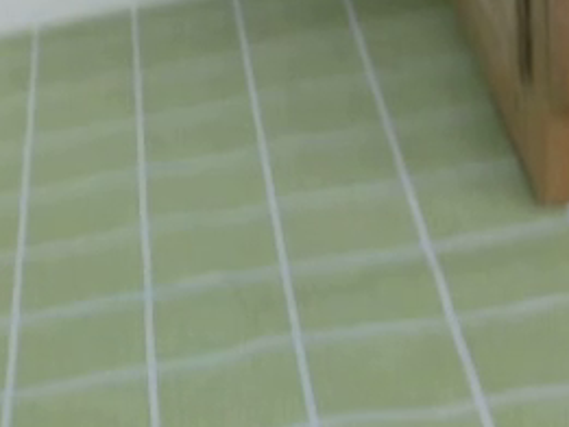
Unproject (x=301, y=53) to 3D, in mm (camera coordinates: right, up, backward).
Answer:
(7, 67, -566)

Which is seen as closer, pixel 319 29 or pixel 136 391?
pixel 136 391

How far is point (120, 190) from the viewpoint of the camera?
50.1 cm

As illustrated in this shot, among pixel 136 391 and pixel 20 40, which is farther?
pixel 20 40

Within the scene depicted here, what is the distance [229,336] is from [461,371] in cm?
7.4

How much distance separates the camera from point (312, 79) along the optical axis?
547 millimetres

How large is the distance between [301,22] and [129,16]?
0.084 meters

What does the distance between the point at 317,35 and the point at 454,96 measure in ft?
0.263

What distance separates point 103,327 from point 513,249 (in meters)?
0.136

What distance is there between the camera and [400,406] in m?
0.388

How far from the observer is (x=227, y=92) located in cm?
54.8

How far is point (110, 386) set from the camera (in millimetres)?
410

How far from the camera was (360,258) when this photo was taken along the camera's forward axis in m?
0.447

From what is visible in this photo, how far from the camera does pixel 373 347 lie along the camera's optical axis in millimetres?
410

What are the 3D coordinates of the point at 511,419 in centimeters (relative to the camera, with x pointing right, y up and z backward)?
(6.3, -5.8, -37.9)

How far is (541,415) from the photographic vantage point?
0.379m

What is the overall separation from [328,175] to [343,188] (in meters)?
0.012

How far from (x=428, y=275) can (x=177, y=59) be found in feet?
0.623

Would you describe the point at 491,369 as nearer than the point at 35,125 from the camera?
Yes

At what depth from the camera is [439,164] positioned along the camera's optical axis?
48.6 cm

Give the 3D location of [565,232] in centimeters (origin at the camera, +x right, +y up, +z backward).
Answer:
(9.0, -0.7, -44.5)
